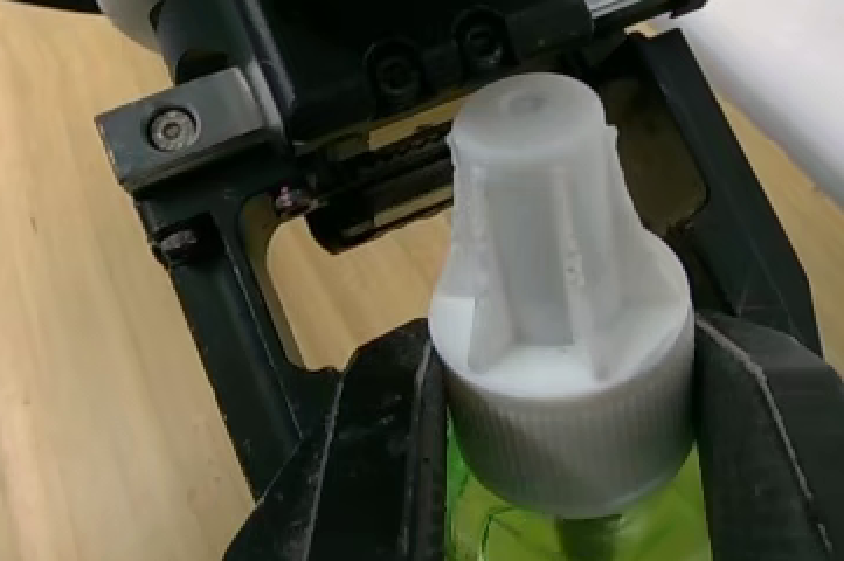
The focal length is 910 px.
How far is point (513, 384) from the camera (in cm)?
8.3
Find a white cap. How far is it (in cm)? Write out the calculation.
Location: (564, 333)
Endpoints: (561, 75), (561, 515)
Span in pixels = 515 - 75 = 440 px
Real span ~ 4.3 cm
Depth = focal length * real span / span in pixels = 910 * 4.3 / 440 = 8.9 cm
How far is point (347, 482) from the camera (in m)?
0.069
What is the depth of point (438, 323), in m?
0.089
